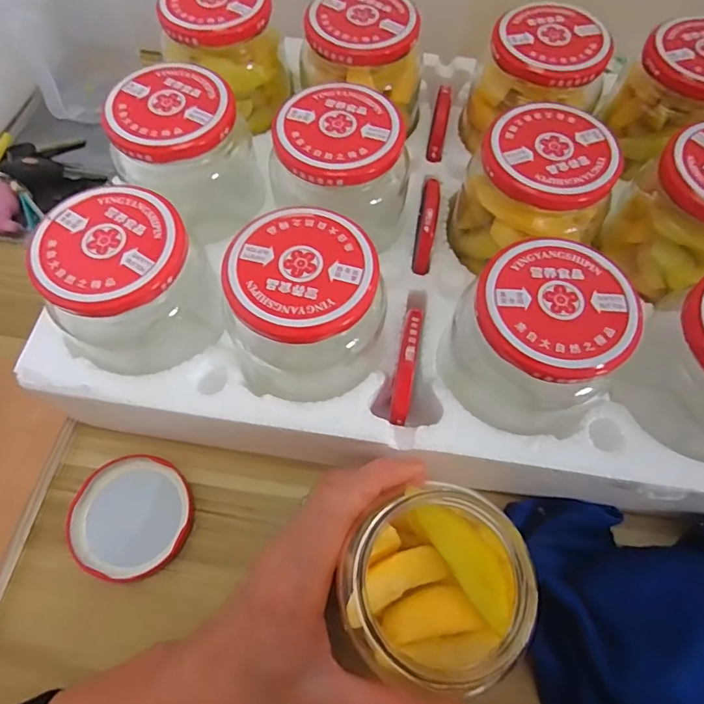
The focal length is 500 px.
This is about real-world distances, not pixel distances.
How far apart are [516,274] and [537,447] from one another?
89mm

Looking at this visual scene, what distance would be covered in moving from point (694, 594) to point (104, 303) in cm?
33.6

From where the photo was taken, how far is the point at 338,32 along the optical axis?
0.995ft

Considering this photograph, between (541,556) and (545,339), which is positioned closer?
(545,339)

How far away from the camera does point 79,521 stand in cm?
30.2

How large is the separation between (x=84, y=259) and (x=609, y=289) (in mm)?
239

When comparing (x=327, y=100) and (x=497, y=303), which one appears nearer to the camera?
(x=497, y=303)

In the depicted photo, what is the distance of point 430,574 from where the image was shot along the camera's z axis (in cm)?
21.1

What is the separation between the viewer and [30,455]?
0.315 m

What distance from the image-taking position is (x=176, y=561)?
0.296 metres

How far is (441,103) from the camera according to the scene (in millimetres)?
348

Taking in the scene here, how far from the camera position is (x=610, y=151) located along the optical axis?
10.26 inches

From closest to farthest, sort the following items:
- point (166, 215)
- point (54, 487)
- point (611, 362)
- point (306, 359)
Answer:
1. point (611, 362)
2. point (166, 215)
3. point (306, 359)
4. point (54, 487)

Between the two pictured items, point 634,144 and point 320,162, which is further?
point 634,144

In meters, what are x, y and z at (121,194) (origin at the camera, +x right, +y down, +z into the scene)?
(-0.113, -0.077, 0.245)

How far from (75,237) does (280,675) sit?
0.714ft

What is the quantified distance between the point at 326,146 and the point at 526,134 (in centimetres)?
10.6

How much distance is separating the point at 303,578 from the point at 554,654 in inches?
6.10

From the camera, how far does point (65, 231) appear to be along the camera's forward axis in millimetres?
237

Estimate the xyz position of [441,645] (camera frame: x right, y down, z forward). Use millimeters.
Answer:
(36, 119, 202)

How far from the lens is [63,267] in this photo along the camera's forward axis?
0.227m

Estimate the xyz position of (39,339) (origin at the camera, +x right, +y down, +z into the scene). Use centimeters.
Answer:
(-17.3, -0.7, 27.7)

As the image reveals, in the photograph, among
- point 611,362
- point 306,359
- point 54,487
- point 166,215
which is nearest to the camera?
point 611,362
